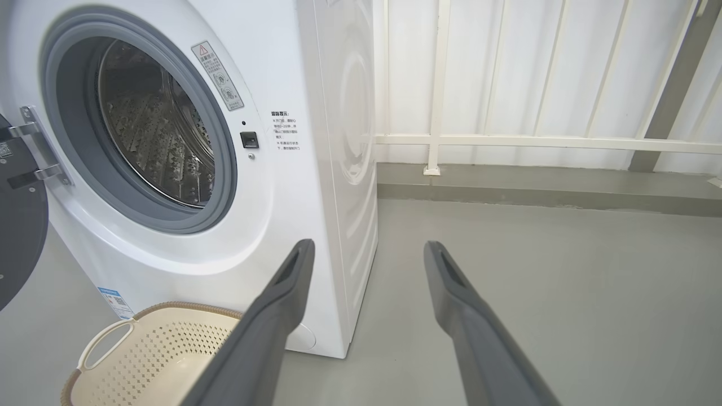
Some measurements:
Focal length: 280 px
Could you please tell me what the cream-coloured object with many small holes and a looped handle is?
It is a plastic basket.

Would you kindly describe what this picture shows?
A gripper's two grey fingers reach over a grey floor beside a white front-loading washing machine with its door open, a cream basket in front of it and a white railing in the background.

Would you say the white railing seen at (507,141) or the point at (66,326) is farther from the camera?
the white railing seen at (507,141)

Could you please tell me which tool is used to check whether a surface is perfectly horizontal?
A spirit level

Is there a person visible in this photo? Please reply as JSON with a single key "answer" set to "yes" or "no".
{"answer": "no"}

